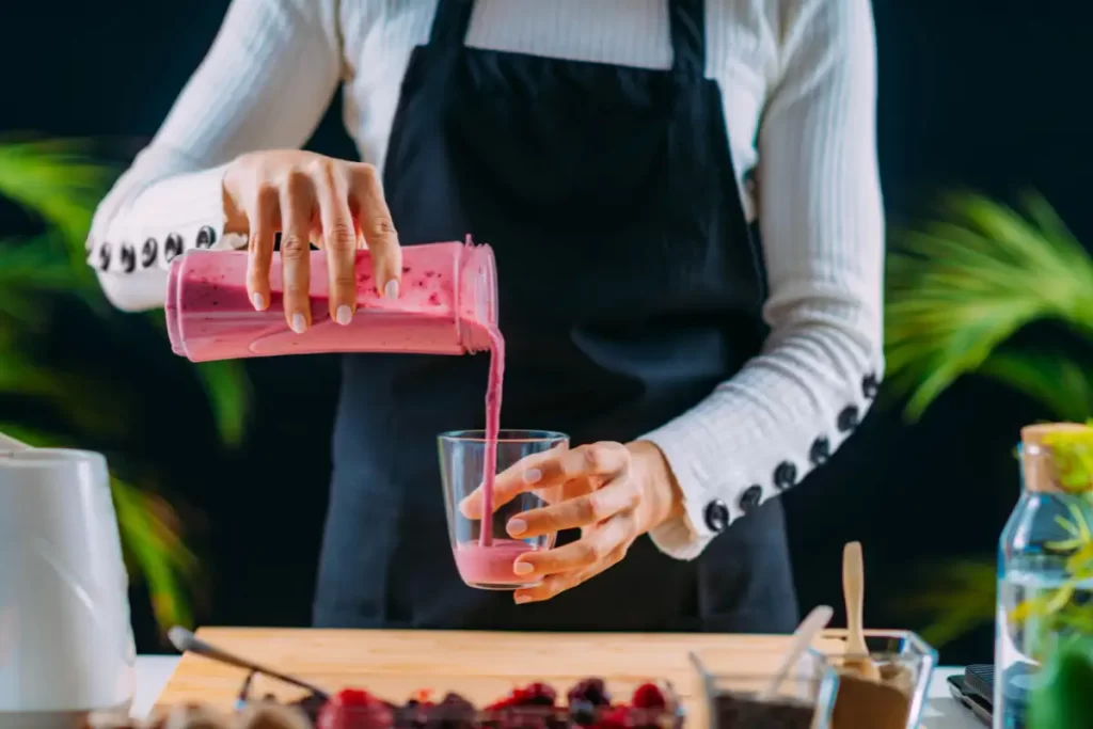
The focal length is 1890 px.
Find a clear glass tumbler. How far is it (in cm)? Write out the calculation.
Pixel: (470, 531)
Edges: (490, 589), (502, 429)
Size in the image = √((502 − 490)² + (589 − 429)²) = 160 px
Real size ≈ 10.4 cm
Distance from the camera = focal length × real size ÷ size in the image = 1890 × 10.4 ÷ 160 = 122.8 cm
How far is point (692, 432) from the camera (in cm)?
148.9
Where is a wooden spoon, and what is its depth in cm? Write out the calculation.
Pixel: (854, 616)
Edges: (850, 542), (862, 678)
Size in the image = √((862 − 850)² + (678 − 542)²) = 137 px
Real size ≈ 8.1 cm
Distance from the camera = focal length × real size ÷ size in the image = 1890 × 8.1 ÷ 137 = 111.7 cm
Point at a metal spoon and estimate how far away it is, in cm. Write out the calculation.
Pixel: (236, 662)
Edges: (168, 634), (329, 696)
Size in the image = √((329 − 168)² + (696 − 634)²) = 173 px
Real size ≈ 9.6 cm
Distance from the camera = focal length × real size ÷ size in the image = 1890 × 9.6 ÷ 173 = 104.9 cm
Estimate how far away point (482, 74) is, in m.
1.659
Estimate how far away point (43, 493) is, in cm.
111.0
